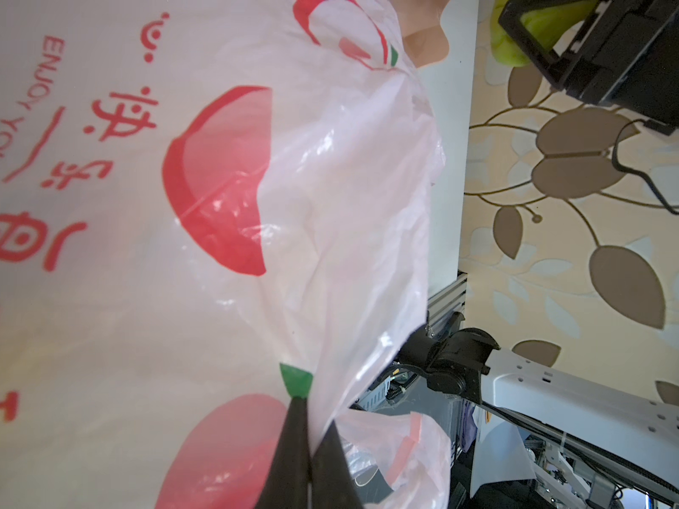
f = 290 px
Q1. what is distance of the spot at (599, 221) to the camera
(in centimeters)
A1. Somewhere near 58.7 cm.

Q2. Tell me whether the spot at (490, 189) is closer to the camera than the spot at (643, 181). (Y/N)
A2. N

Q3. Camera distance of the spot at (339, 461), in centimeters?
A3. Somewhere near 6.8 cm.

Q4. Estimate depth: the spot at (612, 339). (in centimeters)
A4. Somewhere near 60.1 cm.

